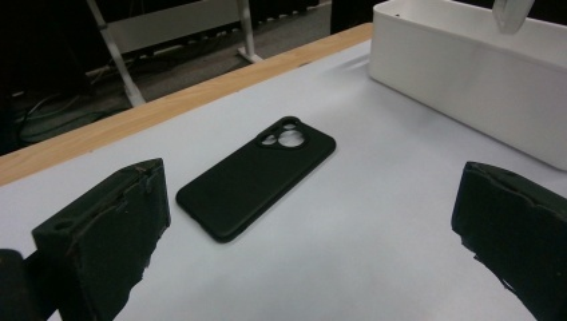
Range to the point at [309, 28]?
Approximately 224.0 cm.
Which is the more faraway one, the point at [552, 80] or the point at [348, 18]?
My answer is the point at [348, 18].
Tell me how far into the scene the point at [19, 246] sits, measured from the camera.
Looks like 24.8 cm.
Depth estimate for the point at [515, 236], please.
Roughly 7.0 cm from the viewpoint.
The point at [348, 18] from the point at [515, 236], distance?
approx 157.1 cm
